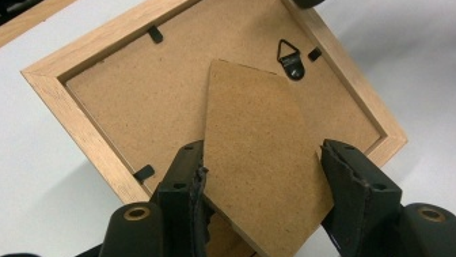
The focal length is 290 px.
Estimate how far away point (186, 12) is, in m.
0.117
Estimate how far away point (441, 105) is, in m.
0.176
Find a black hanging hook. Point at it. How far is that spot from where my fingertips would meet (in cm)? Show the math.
Where the fingertips would meet: pixel (265, 172), depth ~ 11.2 cm
Black hanging hook: pixel (288, 56), depth ~ 12.4 cm
Forward = object depth - fingertip depth = 12.4 - 11.2 = 1.2 cm
Right of the fingertips ~ 1.1 cm
Down from the fingertips ~ -4.8 cm
Distance = sqrt(forward**2 + right**2 + down**2) = sqrt(1.2**2 + 1.1**2 + (-4.8)**2) = 5.1 cm
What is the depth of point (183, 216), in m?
0.066
